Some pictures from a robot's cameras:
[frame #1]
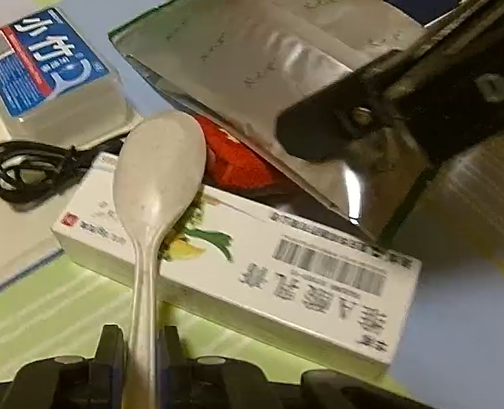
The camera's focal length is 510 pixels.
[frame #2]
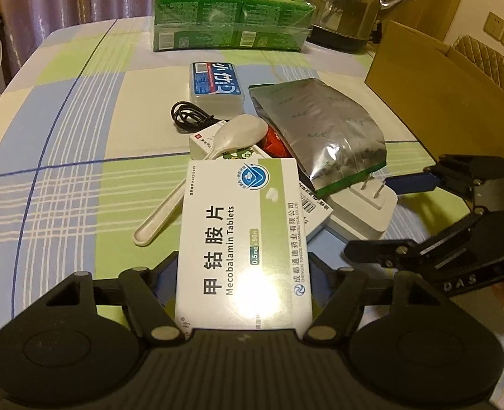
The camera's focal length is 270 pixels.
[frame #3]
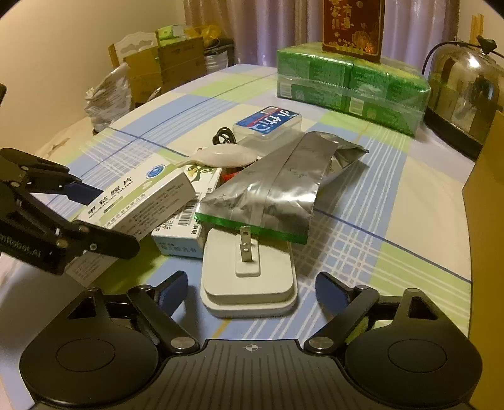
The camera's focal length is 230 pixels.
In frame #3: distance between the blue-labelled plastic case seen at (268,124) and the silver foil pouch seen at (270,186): 14.4 centimetres
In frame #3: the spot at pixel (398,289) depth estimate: 15.4 centimetres
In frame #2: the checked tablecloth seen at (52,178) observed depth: 19.3 centimetres
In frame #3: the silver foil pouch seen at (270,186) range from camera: 15.5 centimetres
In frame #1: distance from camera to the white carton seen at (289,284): 16.3 centimetres
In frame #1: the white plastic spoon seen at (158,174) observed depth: 17.6 centimetres
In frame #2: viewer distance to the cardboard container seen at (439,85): 26.8 centimetres
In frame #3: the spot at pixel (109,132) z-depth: 36.7 centimetres
